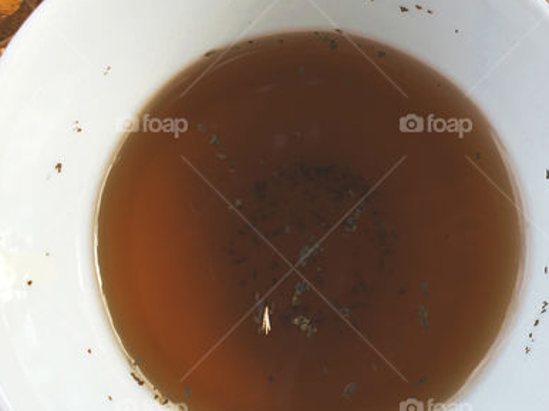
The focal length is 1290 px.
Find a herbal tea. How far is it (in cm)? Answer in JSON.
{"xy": [309, 241], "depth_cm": 22.7}
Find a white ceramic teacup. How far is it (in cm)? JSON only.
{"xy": [117, 80], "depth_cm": 20.6}
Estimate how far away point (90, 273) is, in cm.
21.4
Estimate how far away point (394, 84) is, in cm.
21.9
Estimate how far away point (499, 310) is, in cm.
21.7
